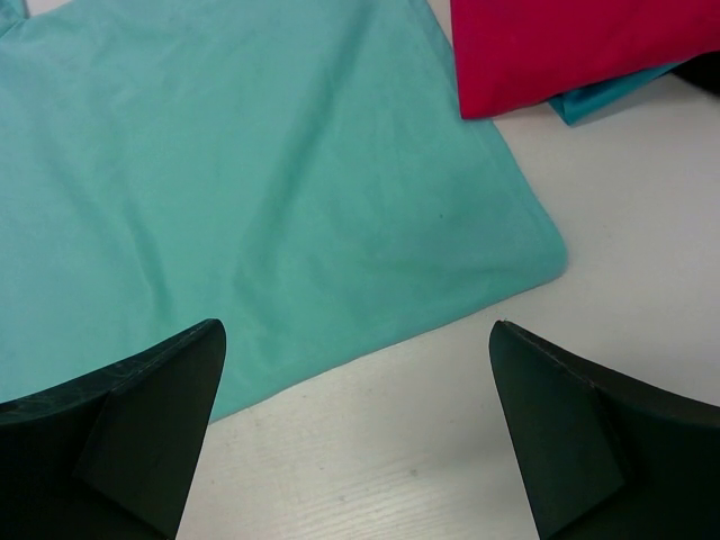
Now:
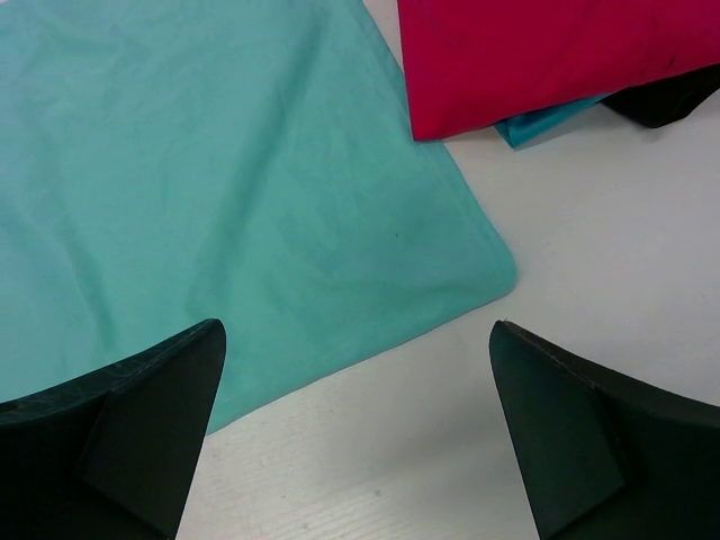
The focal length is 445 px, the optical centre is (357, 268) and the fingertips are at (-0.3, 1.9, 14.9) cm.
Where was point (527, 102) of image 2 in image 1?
[583, 75]
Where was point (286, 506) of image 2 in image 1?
[324, 478]
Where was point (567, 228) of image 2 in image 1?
[626, 210]
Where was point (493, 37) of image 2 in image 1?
[548, 6]
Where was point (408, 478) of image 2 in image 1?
[445, 460]
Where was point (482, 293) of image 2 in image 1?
[528, 277]
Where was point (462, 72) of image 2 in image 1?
[514, 45]
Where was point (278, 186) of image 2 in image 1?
[324, 167]
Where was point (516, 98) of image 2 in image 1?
[572, 71]
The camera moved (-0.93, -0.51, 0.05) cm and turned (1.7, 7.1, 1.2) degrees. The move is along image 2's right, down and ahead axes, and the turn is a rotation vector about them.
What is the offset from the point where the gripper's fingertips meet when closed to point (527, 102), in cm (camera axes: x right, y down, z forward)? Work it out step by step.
In image 1: (583, 75)
Lens distortion: small, but the parallax is too slight for a reliable depth
Depth ≈ 31.1 cm
Right of the camera ≈ 12.0 cm
Down from the camera ≈ -11.7 cm
Offset = (right, down, depth) - fingertips = (12.0, -11.7, 31.1) - (-0.3, 1.9, 14.9) = (12.3, -13.6, 16.2) cm
Would closing now pinch that exact spot? no
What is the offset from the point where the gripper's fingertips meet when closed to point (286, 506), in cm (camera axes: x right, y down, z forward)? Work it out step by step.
In image 1: (324, 478)
Lens distortion: small
With the camera's turn undone = (324, 478) rotated by (-1.7, -7.1, -1.2) degrees = (272, 499)
Disparity in x = 272 - 286 = -14 px
Pixels from centre = 272 - 357 = -85 px
Depth = (focal length × move right - pixels from centre × move ahead) / disparity = (445 × (-0.93) - (-85) × 0.05) / (-14) = (-413.85 - (-4.25)) / (-14) = -409.6 / (-14) = 29.3 cm
Right of the camera ≈ -4.8 cm
Down from the camera ≈ 15.9 cm
Offset = (right, down, depth) - fingertips = (-4.8, 15.9, 29.3) - (-0.3, 1.9, 14.9) = (-4.5, 14.0, 14.4) cm
Would closing now pinch that exact spot? no
